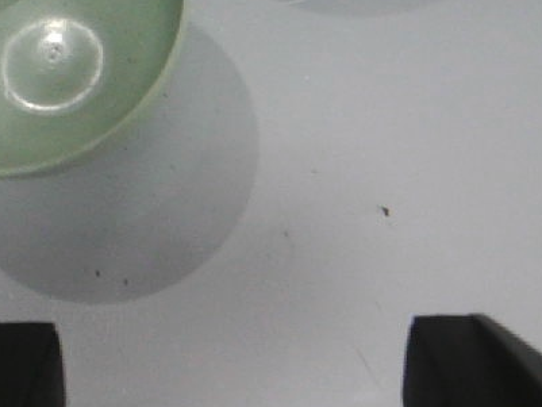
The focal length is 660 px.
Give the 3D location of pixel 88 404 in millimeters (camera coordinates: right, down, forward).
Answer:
(-75, 82, 270)

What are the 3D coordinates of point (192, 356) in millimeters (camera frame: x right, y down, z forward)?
(-33, 63, 276)

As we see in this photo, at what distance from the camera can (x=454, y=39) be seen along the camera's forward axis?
312 mm

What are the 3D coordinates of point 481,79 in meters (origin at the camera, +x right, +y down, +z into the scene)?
(0.094, -0.056, 0.308)

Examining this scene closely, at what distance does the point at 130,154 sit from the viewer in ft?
0.962

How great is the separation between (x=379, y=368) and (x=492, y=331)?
186mm

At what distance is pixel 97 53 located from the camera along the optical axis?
30.4 cm

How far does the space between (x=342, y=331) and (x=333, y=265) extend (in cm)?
2.8

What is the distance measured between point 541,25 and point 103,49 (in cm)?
20.1

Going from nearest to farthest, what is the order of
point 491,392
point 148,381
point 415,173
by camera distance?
point 491,392
point 148,381
point 415,173

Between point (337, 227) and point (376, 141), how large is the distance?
0.142 ft

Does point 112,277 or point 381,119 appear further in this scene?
point 381,119

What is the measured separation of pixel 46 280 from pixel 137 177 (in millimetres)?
59

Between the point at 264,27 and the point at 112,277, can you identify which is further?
the point at 264,27

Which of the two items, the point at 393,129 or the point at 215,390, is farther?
the point at 393,129

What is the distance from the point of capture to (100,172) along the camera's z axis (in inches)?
11.45

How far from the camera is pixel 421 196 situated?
0.966 feet

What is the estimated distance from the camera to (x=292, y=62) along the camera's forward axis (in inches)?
12.05

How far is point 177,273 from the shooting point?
0.928 feet

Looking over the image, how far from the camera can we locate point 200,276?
28.3 cm

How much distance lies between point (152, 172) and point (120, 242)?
34 mm

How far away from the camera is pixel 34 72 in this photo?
0.301 metres

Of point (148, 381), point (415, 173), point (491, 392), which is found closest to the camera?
point (491, 392)
